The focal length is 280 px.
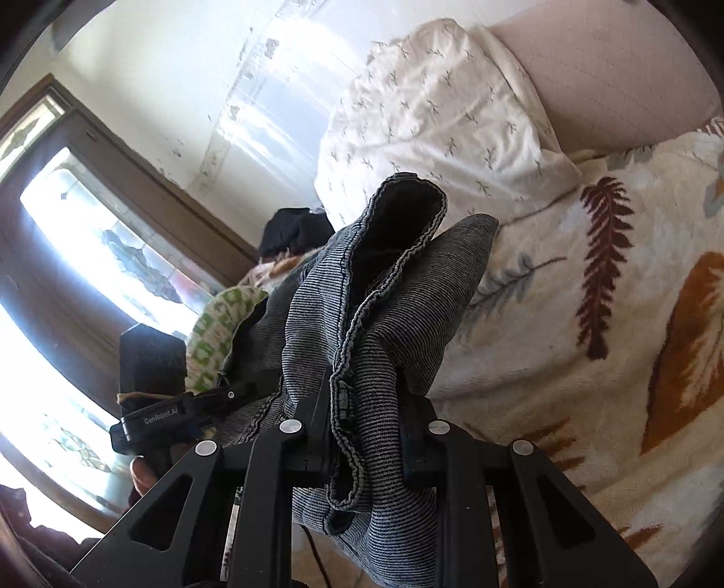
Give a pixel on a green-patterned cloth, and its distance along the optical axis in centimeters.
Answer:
(217, 330), 47.3 centimeters

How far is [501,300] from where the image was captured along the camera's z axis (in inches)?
9.28

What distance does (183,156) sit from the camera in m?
0.95

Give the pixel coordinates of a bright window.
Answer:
(91, 253)

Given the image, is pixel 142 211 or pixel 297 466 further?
pixel 142 211

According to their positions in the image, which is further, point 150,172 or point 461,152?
point 150,172

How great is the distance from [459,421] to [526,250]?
17.8cm

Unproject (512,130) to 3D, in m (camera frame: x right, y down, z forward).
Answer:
(0.160, -0.179, 0.217)

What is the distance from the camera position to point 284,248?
68.3cm

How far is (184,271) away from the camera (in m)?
1.02

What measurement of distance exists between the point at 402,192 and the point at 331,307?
6.2cm

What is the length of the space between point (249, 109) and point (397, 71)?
0.63 m

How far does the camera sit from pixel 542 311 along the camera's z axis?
0.639 ft

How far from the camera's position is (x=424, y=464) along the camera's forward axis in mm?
63

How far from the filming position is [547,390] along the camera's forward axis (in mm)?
156

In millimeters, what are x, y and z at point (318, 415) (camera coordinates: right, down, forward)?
(-13, 36, 82)

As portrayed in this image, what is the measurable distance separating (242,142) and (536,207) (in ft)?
3.13

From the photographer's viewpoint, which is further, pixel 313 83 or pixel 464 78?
pixel 313 83

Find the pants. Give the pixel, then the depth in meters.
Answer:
(385, 294), 0.104 meters

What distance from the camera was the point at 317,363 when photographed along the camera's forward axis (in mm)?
112
